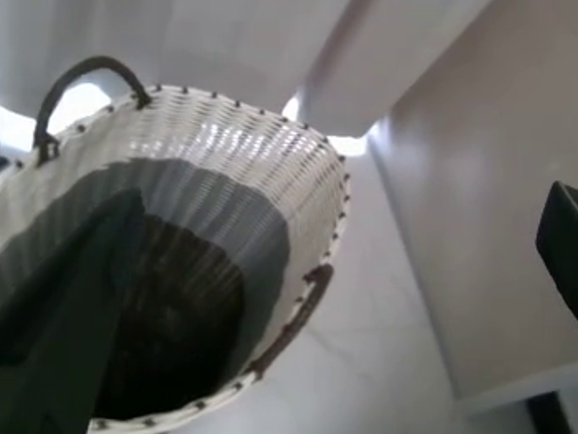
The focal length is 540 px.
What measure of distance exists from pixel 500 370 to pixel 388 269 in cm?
33.0

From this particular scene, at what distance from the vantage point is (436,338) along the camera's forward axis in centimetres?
123.5

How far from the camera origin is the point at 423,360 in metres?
1.188

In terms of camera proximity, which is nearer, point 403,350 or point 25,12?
point 25,12

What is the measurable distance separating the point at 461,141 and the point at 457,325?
1.363ft

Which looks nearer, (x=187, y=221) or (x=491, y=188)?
(x=187, y=221)

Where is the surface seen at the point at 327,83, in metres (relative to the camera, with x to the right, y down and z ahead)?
(0.075, -0.266, 1.066)

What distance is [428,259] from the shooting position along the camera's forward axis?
127.0cm

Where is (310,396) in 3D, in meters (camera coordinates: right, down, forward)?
(0.041, 0.347, 1.028)

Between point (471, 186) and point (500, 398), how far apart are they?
0.450 meters

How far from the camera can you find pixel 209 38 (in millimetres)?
864

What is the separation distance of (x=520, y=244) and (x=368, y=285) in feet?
1.115

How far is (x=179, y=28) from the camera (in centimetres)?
83.4

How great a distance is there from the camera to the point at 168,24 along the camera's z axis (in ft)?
2.706

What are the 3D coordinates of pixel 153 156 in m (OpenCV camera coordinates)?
(-0.186, -0.082, 0.732)

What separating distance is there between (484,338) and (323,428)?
39.7 centimetres

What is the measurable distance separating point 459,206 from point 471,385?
1.292 feet

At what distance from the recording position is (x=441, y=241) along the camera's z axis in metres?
1.239

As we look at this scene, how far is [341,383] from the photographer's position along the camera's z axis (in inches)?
42.24

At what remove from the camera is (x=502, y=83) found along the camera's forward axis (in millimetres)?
1107

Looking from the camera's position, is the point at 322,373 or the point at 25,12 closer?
the point at 25,12
